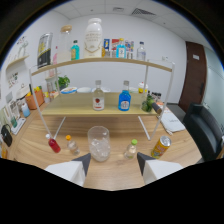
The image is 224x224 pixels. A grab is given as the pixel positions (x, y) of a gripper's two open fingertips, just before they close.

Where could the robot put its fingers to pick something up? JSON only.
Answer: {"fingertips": [[124, 145], [139, 150]]}

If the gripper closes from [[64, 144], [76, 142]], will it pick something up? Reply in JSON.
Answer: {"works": true}

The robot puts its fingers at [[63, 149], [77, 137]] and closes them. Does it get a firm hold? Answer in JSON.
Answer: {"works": false, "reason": "blocked"}

